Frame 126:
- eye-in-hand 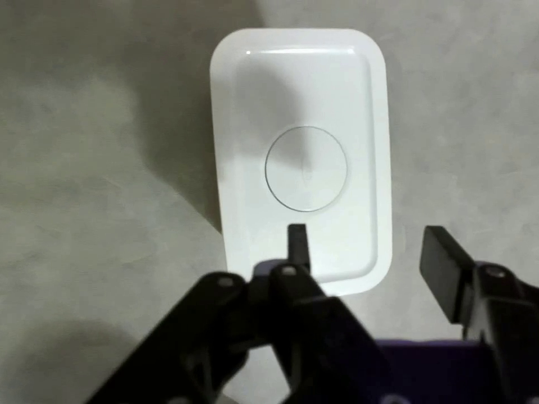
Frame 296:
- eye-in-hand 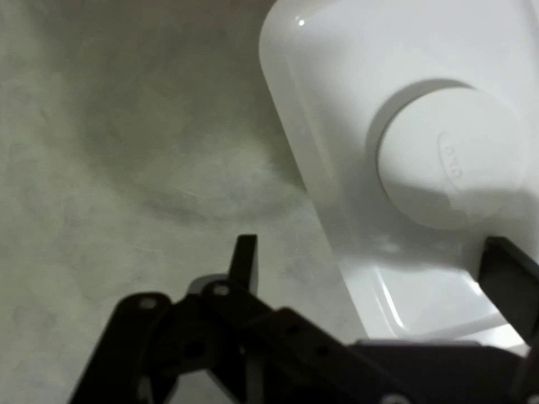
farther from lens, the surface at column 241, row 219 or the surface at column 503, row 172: The surface at column 241, row 219
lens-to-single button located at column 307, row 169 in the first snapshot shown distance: 240 millimetres
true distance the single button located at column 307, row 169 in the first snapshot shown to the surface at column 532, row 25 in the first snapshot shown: 371 millimetres
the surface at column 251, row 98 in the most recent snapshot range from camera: 324 millimetres
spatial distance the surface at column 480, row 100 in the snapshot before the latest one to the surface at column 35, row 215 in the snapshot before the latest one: 451 millimetres
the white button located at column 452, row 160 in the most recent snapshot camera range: 148 millimetres
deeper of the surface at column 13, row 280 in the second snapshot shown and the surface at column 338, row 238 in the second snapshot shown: The surface at column 13, row 280 in the second snapshot shown
